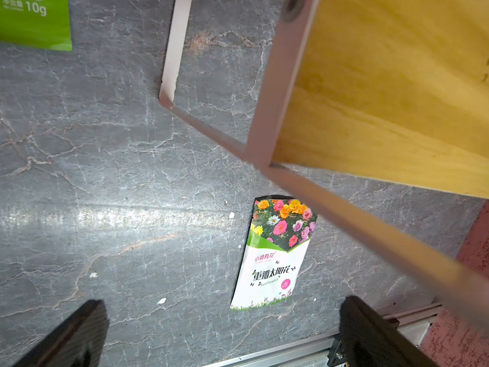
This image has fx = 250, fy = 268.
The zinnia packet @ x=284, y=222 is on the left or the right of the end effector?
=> right
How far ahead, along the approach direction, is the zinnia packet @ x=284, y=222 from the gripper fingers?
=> 0.178 m
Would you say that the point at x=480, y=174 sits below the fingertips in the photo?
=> no
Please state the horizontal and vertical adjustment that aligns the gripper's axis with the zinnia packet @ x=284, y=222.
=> right by 0.076 m, down by 0.098 m
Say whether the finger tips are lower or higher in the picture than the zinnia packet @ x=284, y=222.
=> lower
